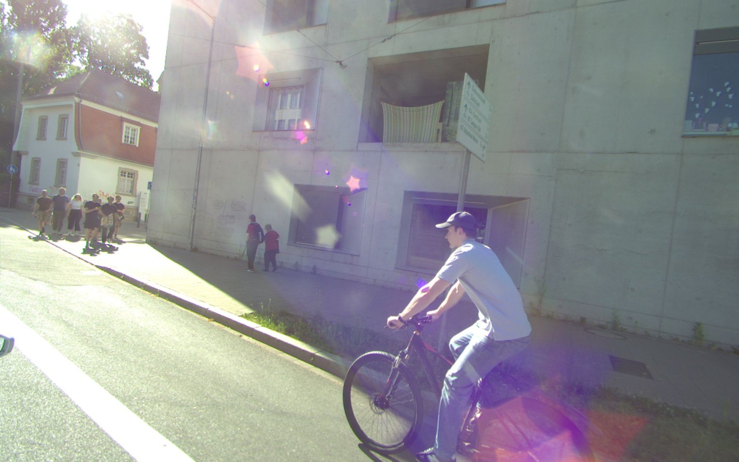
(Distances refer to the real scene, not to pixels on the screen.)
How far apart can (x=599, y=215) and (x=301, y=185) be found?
8.37 meters

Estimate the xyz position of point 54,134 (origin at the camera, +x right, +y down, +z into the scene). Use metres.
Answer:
(-23.02, -7.44, 27.61)

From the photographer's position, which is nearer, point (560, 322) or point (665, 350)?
point (665, 350)

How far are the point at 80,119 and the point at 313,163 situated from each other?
22941 mm

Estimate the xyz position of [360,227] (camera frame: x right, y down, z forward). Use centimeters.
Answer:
(-32, -40, 1124)

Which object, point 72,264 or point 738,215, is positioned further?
point 72,264

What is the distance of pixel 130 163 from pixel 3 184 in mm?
10127

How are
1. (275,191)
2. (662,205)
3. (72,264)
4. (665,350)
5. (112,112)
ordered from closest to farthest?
1. (665,350)
2. (662,205)
3. (72,264)
4. (275,191)
5. (112,112)

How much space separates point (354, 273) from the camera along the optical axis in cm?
1123

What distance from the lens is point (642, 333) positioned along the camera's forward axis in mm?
7956

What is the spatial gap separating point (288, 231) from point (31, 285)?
665 centimetres

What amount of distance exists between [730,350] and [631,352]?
2598 millimetres

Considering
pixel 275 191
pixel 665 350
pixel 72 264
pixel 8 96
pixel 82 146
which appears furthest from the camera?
pixel 8 96

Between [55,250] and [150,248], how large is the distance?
110 inches

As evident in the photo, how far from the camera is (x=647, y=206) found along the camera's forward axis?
315 inches

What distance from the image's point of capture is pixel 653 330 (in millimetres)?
7883

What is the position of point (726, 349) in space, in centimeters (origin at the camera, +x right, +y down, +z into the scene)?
(685, 200, 733)

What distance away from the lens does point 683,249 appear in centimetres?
772

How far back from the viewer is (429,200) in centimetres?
1063

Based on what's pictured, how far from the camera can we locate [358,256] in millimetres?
11199

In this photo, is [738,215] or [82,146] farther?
[82,146]

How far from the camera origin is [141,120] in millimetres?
29585

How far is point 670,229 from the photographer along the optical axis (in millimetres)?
7805
